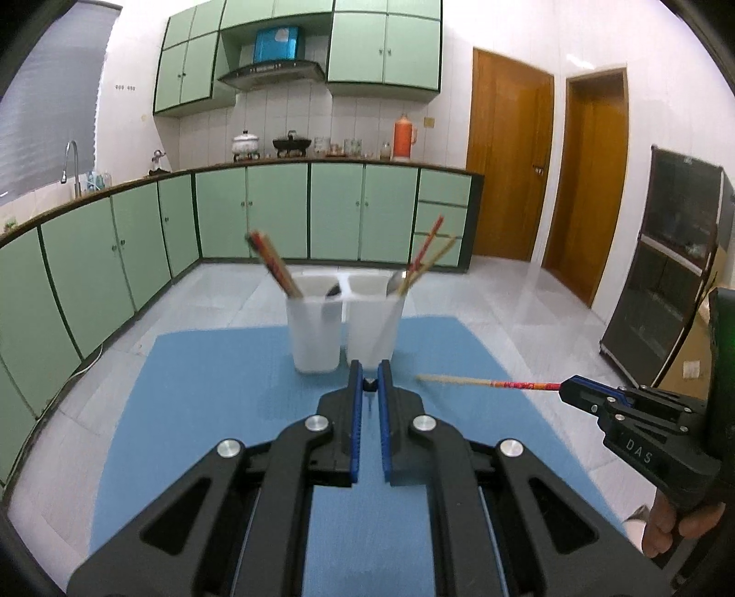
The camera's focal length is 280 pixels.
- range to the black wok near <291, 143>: 183 centimeters
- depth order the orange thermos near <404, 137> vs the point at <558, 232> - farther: the point at <558, 232>
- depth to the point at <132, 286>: 120 centimeters
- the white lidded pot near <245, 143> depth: 181 centimeters
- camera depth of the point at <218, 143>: 206 centimeters
